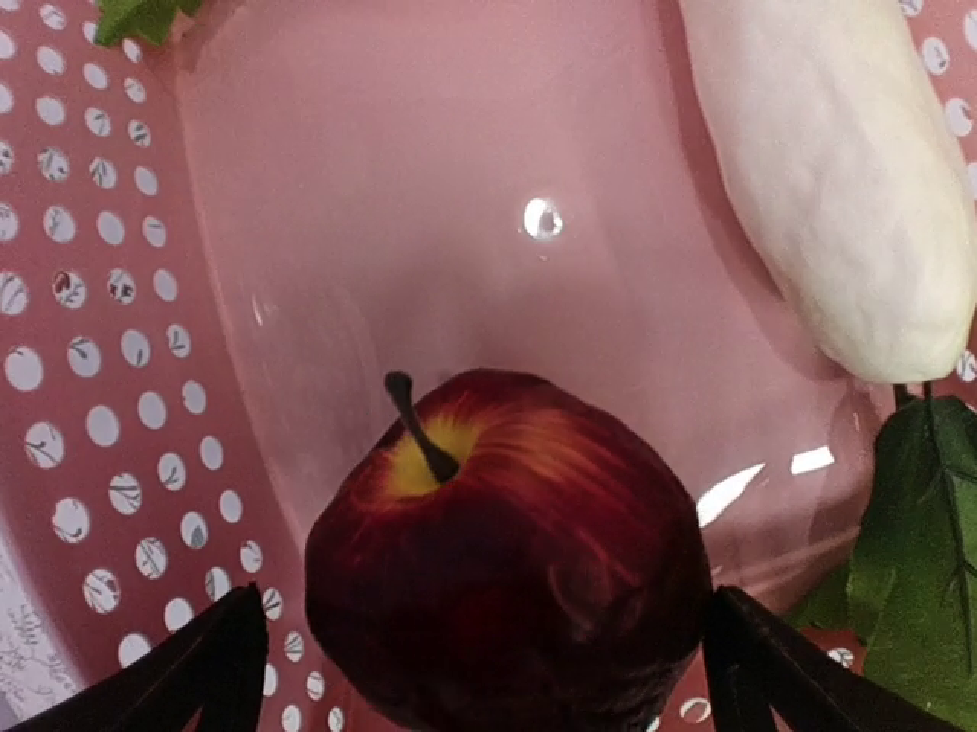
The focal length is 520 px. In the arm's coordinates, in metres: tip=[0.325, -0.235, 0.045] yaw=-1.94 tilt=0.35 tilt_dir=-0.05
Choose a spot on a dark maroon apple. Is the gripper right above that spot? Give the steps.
Dark maroon apple: at (504, 565)
Going straight down, the gripper lands at: (485, 622)
Offset right in the image ≈ 0.005 m
Offset up in the image ≈ 0.025 m
Image right, in the arm's axes = (cos(yaw), sin(yaw)) = (cos(-1.94), sin(-1.94)) = (-0.361, -0.933)
Image up, in the arm's axes = (-sin(yaw), cos(yaw)) = (0.933, -0.361)
Move = offset right × image right + offset up × image up = 0.005 × (-0.361, -0.933) + 0.025 × (0.933, -0.361) = (0.022, -0.014) m
Goal = tip + move = (0.325, -0.235) + (0.022, -0.014) = (0.347, -0.249) m
Distance to move = √(0.022² + (-0.014)²) = 0.026 m
Lined up (within 0.02 m)? 0.026 ≥ 0.02, so no
